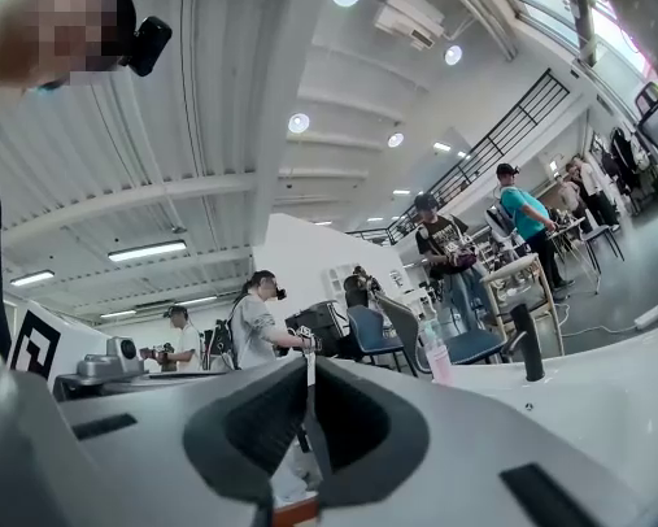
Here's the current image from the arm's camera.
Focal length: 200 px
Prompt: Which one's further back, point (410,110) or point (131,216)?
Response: Point (410,110).

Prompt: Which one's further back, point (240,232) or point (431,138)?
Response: Point (431,138).

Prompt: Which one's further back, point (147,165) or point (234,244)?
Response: Point (234,244).

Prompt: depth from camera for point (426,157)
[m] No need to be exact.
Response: 6.2 m.

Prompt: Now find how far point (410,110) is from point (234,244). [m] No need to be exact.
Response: 6.9 m.

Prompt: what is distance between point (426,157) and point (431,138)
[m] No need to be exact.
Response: 0.9 m.

